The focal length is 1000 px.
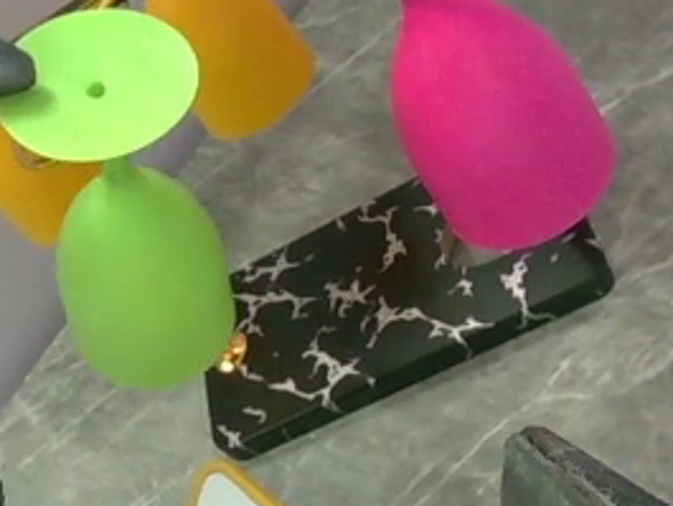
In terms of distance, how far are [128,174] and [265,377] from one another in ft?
0.825

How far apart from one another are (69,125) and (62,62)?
0.086 ft

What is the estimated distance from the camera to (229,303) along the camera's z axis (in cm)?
46.7

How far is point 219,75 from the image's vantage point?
57.7 cm

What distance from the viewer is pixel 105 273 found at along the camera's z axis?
422mm

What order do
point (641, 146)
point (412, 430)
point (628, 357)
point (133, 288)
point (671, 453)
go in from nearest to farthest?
point (133, 288)
point (671, 453)
point (628, 357)
point (412, 430)
point (641, 146)

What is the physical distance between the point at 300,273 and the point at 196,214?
0.234 m

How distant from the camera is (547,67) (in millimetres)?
409

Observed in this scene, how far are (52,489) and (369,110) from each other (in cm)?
36.2

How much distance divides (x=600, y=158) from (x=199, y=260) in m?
0.178

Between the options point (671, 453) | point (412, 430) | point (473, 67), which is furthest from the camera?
point (412, 430)

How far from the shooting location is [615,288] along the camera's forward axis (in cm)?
57.3

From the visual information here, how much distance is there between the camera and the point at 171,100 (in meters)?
0.362

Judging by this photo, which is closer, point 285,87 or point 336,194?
point 285,87

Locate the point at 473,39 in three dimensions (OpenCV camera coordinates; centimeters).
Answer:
(5.2, -8.2, 39.5)

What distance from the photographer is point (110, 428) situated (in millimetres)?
703

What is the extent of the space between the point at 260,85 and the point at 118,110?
9.28 inches

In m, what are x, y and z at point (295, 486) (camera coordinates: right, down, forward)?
(-0.025, 0.142, 0.598)

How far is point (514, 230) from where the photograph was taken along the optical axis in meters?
0.435

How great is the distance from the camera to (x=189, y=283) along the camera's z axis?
1.433ft

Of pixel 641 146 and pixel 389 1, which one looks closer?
pixel 641 146

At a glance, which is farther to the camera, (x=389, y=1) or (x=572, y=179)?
(x=389, y=1)

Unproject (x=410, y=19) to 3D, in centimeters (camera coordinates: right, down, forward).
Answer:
(2.8, -9.1, 39.9)
